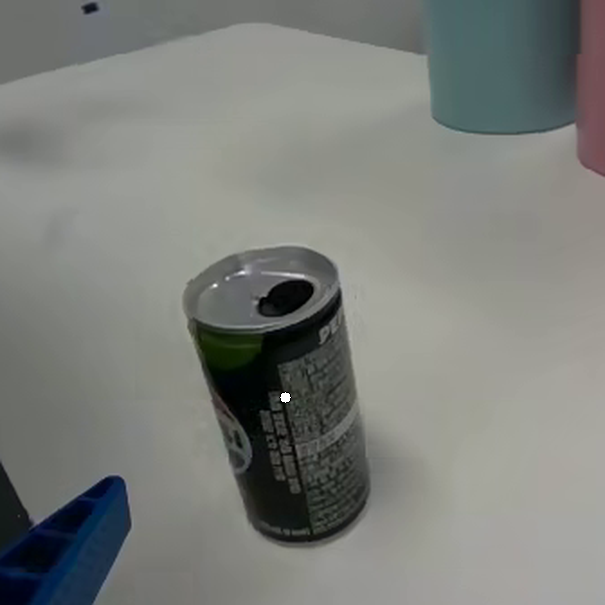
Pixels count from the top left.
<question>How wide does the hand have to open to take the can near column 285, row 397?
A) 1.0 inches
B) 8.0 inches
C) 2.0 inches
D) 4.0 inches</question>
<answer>C</answer>
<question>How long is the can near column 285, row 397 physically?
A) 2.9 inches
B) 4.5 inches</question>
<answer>B</answer>
